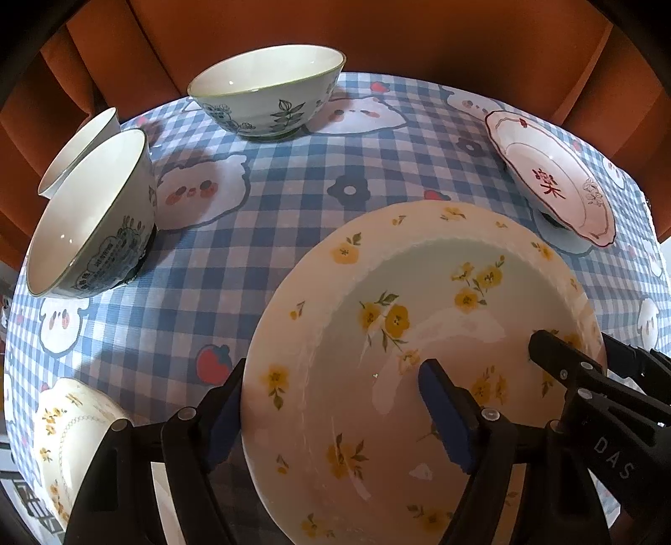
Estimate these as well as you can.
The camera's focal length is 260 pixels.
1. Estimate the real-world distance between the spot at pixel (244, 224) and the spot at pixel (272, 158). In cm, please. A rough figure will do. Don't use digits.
Seven centimetres
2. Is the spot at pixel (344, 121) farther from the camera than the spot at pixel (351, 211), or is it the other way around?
The spot at pixel (344, 121)
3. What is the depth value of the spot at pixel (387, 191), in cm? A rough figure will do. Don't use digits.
Seventeen centimetres
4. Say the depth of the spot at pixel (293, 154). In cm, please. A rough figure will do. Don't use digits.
Nineteen centimetres
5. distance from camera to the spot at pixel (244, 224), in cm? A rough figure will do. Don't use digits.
Sixteen centimetres
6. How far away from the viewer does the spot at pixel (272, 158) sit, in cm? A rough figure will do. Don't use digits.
Eighteen centimetres
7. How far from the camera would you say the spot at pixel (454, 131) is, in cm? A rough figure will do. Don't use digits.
Twenty-one centimetres
